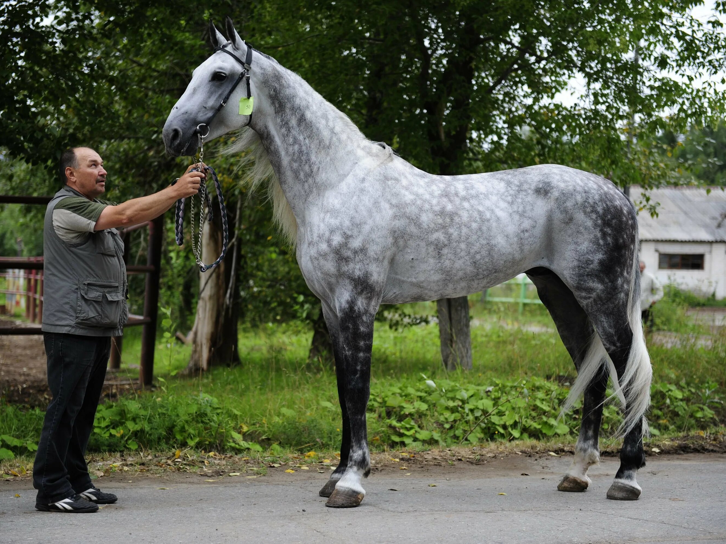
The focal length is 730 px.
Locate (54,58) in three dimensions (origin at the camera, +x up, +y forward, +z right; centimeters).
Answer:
(177, 597, -255)

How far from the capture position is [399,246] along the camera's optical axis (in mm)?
3996

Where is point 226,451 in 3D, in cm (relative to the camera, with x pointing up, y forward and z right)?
(-129, 520, -98)

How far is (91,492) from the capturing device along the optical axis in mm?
3842

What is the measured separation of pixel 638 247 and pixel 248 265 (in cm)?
668

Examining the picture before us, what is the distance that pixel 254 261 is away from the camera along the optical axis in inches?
408

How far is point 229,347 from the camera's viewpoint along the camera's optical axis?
10084 millimetres

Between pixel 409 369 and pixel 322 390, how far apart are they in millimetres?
2331

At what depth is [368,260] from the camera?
3.89 m

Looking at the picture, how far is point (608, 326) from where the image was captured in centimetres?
417

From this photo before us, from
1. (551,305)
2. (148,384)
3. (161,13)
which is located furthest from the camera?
(148,384)

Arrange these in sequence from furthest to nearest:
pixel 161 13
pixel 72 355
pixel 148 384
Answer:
pixel 148 384 > pixel 161 13 > pixel 72 355

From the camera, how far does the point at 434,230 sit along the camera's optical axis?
4022 millimetres

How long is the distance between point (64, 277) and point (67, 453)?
0.99 metres

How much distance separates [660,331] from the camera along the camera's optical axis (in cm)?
1001

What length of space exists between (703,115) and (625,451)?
4713 millimetres

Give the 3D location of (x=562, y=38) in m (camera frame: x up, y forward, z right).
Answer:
(2.20, 6.91, 1.88)

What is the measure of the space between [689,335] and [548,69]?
3530 millimetres

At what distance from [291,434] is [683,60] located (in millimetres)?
5424

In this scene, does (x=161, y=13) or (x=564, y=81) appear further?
(x=564, y=81)

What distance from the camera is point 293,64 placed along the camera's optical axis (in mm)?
7536

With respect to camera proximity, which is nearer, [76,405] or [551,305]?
[76,405]

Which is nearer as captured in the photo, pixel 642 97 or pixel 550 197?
pixel 550 197
